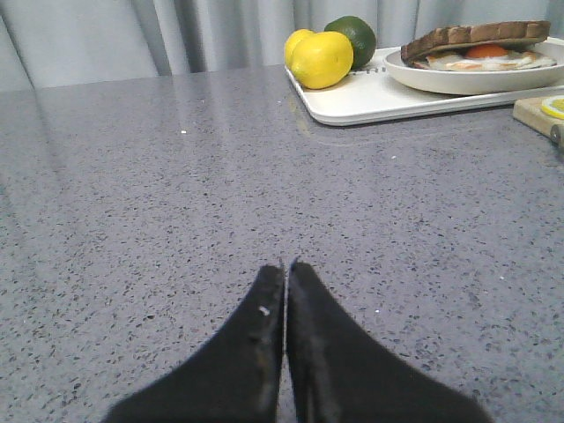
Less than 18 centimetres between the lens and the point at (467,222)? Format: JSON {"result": false}
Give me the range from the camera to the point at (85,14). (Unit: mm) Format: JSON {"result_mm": 630}
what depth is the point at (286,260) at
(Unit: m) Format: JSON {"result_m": 0.23}
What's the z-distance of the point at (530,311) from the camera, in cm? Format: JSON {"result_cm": 19}
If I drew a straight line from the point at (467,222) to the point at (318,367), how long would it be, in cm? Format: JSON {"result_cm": 20}
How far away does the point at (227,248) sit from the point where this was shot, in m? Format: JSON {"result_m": 0.25}
